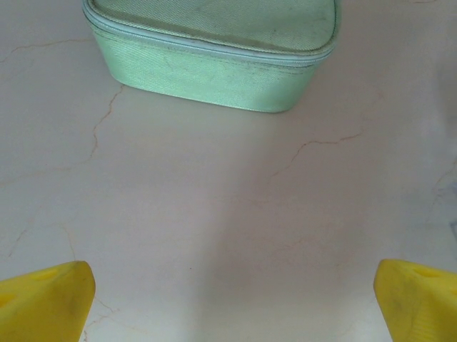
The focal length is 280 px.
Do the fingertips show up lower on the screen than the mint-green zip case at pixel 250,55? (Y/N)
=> Y
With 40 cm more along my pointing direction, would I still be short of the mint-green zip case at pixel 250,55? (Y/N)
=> N
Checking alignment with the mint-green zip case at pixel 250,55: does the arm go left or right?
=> right
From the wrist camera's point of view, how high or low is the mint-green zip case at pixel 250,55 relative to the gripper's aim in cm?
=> up: 5.8 cm
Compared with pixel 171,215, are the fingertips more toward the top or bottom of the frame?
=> bottom
